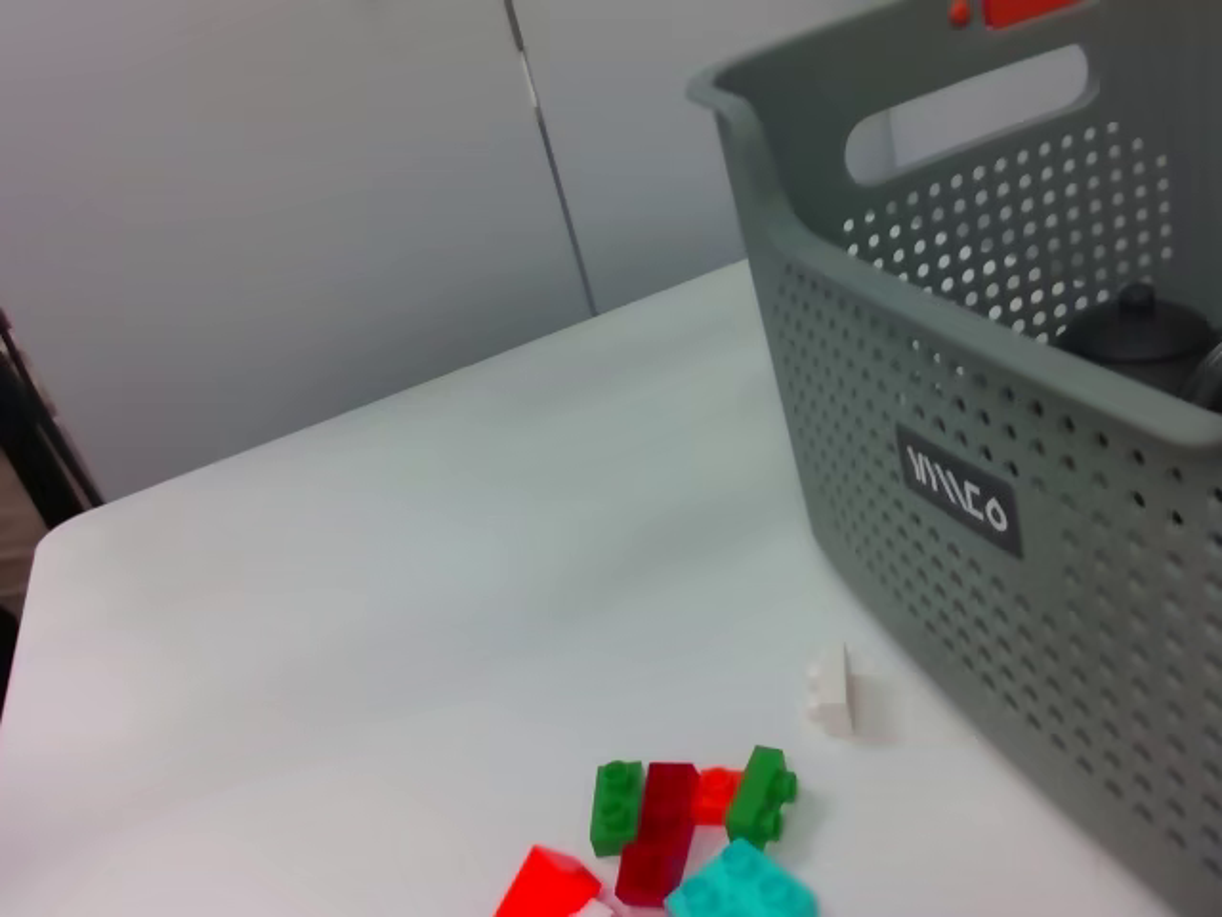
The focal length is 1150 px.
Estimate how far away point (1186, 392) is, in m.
0.412
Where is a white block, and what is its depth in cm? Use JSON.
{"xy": [829, 707], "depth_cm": 38.0}
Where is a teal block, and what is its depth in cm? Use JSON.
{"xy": [739, 883], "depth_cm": 33.4}
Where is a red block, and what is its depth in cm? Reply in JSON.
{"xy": [718, 782], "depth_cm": 36.6}
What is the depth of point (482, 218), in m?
0.798
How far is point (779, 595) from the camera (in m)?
0.456
